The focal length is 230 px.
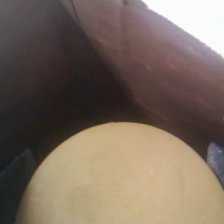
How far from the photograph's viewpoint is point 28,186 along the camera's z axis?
100mm

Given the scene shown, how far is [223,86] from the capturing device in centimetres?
12.5

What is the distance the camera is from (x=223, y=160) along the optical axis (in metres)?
0.099

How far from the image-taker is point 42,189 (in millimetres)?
92

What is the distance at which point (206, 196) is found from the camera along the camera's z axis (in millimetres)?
88

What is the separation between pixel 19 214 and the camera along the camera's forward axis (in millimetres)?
94

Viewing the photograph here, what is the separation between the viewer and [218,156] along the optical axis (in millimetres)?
103

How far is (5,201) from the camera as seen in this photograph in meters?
0.091
